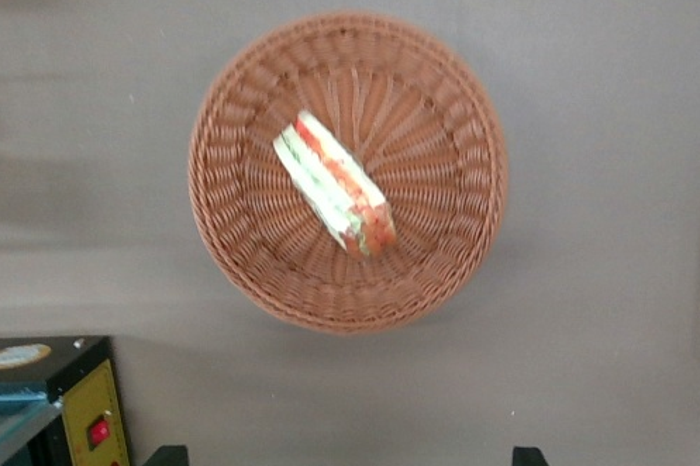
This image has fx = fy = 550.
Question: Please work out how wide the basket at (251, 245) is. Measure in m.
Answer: I'd put it at 0.290 m.

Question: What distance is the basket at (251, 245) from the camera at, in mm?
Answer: The basket at (251, 245) sits about 547 mm away.

